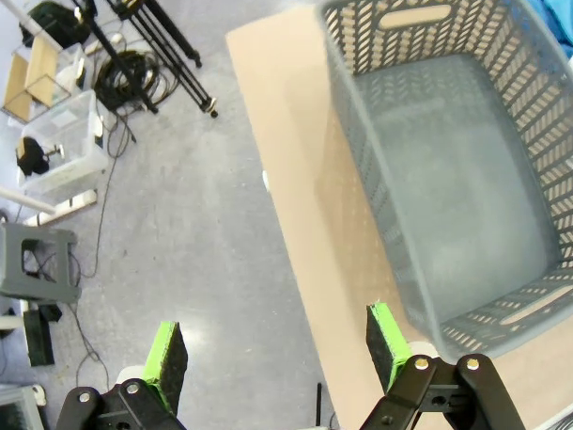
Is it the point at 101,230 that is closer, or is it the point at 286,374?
the point at 286,374

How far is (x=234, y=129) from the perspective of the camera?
136.2 centimetres

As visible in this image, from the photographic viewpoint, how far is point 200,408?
3.755 feet

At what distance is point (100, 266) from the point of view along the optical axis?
1.33 meters

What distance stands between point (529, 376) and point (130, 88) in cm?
176.7

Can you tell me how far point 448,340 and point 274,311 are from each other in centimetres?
99.7

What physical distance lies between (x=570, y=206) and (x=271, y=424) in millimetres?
1200

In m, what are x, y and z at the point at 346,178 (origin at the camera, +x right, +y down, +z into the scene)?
(0.062, -0.038, 0.346)

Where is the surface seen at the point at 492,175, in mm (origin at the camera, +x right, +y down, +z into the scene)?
(224, -43, 321)

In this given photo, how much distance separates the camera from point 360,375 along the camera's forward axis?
0.30 m

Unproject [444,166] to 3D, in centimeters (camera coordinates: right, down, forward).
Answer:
(16.7, -5.2, 33.0)

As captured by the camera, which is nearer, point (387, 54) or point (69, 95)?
point (387, 54)

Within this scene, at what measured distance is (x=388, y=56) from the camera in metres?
0.34

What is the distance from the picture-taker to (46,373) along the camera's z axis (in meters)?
1.27

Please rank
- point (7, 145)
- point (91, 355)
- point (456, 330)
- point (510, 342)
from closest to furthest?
point (510, 342)
point (456, 330)
point (91, 355)
point (7, 145)

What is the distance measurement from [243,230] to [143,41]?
1.23 m

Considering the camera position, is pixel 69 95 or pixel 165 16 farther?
pixel 69 95

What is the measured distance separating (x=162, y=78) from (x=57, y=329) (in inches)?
52.05

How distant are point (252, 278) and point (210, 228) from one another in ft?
0.83

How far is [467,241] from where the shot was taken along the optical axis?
1.027 ft

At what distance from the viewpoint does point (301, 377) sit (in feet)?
3.69

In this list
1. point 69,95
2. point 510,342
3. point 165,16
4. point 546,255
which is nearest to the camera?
point 510,342

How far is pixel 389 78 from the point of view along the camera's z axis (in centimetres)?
35.6
